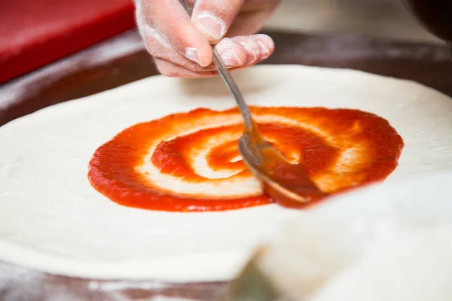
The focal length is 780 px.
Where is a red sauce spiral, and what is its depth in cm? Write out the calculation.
Position in the image: (219, 168)
Edges: (88, 172), (402, 141)
Span in the image = √((402 − 88)² + (172 − 141)²) = 316 px
Physical span ≈ 17.8 cm
Distance from the camera = focal length × physical span ÷ span in the image = 780 × 17.8 ÷ 316 = 43.9 cm
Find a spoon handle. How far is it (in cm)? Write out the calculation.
Position in the image: (233, 89)
Edges: (213, 47), (251, 129)
Span in the image = √((251 − 213)² + (129 − 47)²) = 90 px
Physical span ≈ 5.2 cm
Distance from the camera = focal length × physical span ÷ span in the image = 780 × 5.2 ÷ 90 = 45.1 cm
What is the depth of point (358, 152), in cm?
43.7
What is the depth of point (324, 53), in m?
0.592
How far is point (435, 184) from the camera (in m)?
0.344
